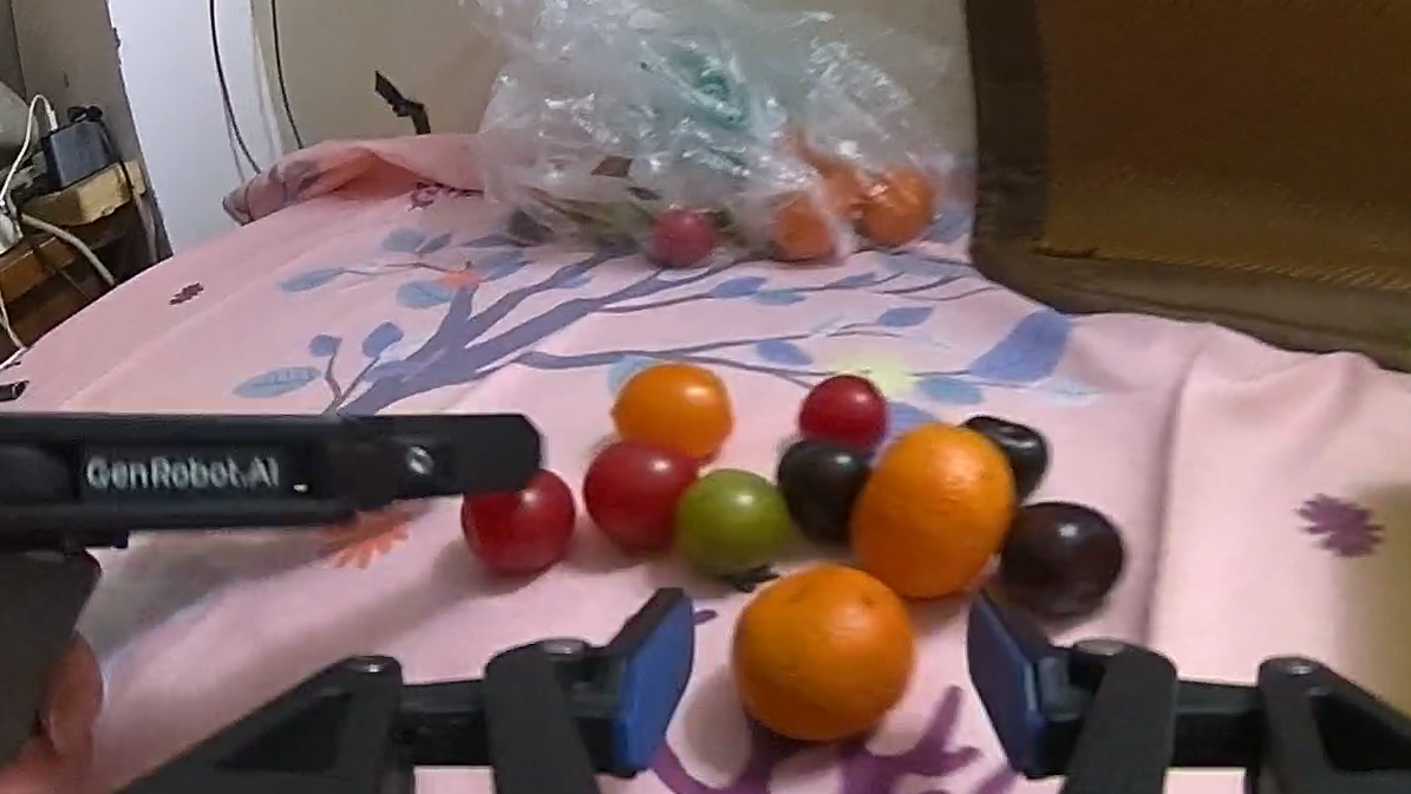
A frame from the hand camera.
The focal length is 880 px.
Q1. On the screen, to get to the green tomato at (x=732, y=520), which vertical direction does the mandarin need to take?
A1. up

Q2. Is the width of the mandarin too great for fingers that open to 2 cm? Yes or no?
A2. yes

